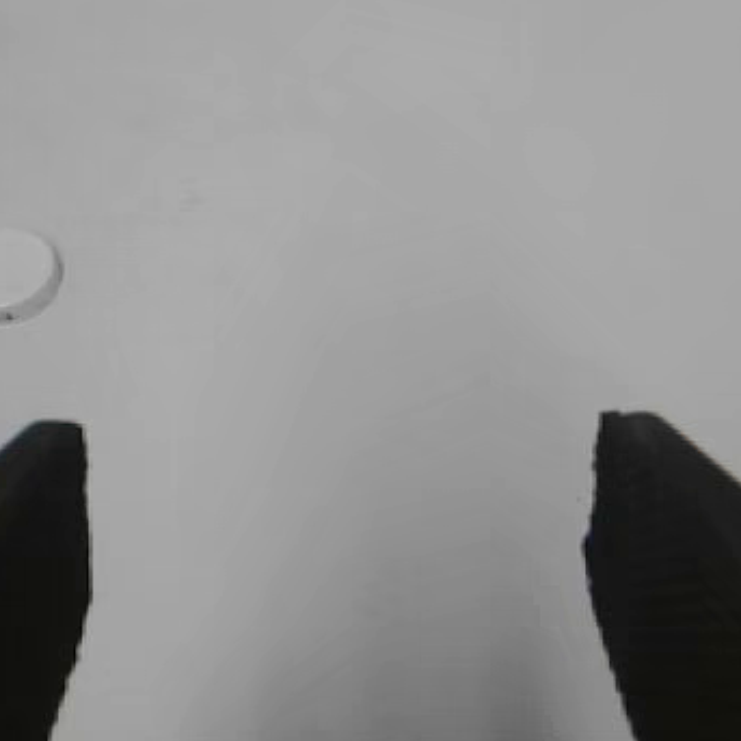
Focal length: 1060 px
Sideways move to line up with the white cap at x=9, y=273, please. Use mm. 125 left
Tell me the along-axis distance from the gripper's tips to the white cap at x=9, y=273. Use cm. 27.7
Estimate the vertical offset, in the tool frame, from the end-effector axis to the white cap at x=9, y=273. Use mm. 95 down
